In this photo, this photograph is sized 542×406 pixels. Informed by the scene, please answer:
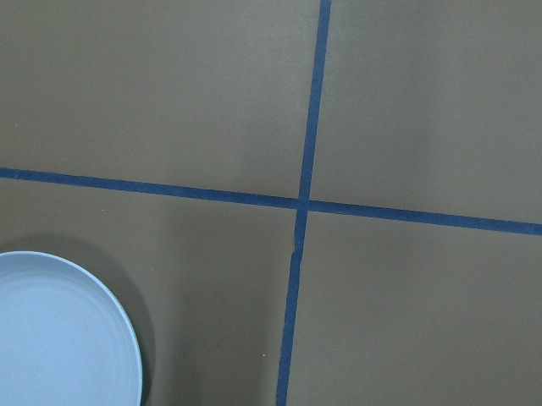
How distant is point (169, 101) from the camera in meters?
0.39

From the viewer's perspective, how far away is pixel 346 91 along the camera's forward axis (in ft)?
1.22

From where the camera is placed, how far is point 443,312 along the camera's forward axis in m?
0.35

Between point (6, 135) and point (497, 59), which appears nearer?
point (497, 59)

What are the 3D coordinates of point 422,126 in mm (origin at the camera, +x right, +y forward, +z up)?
(139, 364, 70)

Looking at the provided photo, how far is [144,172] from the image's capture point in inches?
15.15

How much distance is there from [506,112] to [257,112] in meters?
0.23

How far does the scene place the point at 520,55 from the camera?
0.36 metres

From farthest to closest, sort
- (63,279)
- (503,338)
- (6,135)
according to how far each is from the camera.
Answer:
(6,135), (63,279), (503,338)

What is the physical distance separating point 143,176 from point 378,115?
0.23 meters

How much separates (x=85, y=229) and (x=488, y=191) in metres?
0.38

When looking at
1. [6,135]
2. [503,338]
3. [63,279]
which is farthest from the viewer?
[6,135]

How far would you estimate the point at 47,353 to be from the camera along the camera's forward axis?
1.232ft

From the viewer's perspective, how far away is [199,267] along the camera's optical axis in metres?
0.37

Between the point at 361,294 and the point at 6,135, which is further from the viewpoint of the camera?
the point at 6,135

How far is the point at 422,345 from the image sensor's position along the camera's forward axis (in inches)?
13.77

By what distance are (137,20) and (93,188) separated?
0.18 meters

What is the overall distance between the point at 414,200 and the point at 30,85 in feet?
1.31

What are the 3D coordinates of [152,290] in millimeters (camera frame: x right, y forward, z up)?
(-115, 376, -85)

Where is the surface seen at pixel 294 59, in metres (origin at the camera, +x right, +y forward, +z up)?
(0.022, 0.380, 0.138)

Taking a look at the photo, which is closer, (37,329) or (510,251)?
(510,251)

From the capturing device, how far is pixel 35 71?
0.40 metres

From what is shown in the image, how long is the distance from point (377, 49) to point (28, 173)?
367 millimetres
